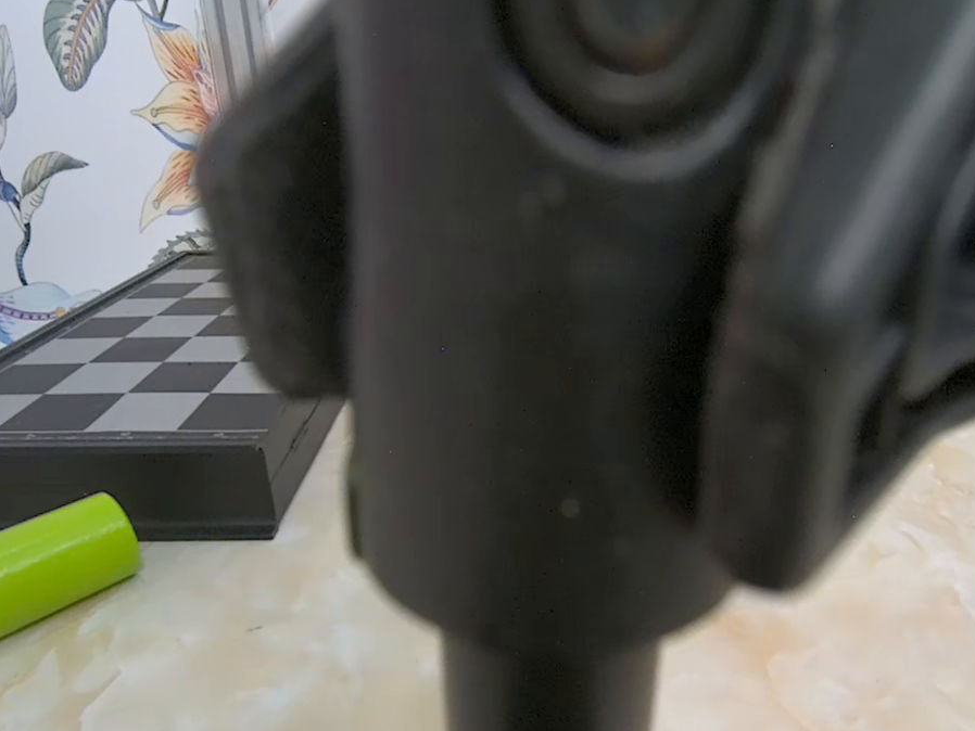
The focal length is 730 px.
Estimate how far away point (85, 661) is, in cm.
23.0
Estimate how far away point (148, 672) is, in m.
0.23
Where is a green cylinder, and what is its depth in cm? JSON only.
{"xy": [26, 572], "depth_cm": 23.1}
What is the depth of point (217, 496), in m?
0.28
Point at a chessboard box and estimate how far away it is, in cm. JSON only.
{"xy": [100, 404], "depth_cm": 30.5}
